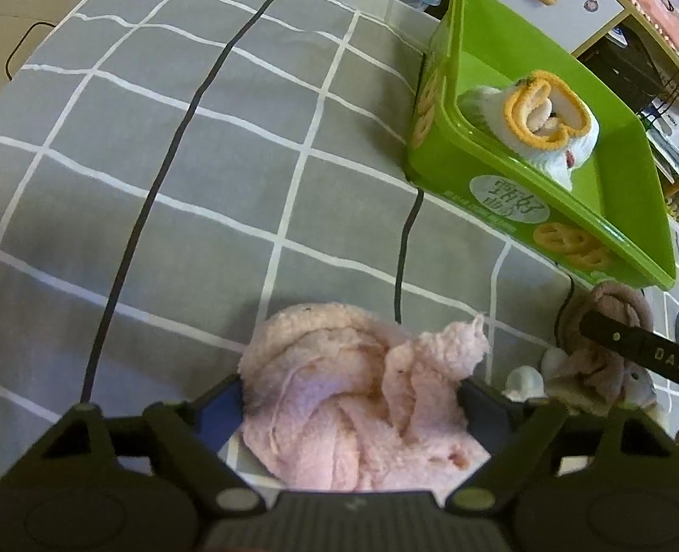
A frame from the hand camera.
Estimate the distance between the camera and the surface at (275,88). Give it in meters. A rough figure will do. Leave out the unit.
0.23
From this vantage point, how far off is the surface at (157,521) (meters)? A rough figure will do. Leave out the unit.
0.05
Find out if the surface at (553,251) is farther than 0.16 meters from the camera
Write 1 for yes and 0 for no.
1
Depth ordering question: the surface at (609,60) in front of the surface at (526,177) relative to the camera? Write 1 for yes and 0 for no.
0
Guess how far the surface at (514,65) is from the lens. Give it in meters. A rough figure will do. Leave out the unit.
0.33
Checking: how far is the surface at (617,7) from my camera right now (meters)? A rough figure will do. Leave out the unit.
0.52
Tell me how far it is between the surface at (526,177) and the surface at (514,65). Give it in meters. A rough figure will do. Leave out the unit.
0.21
